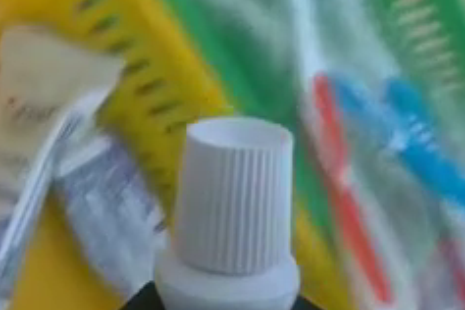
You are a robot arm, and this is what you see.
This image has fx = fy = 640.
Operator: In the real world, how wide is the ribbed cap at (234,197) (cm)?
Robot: Roughly 1.6 cm
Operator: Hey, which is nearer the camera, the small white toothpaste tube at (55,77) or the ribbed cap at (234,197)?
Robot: The ribbed cap
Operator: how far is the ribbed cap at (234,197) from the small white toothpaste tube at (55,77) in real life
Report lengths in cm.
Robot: Roughly 9.8 cm
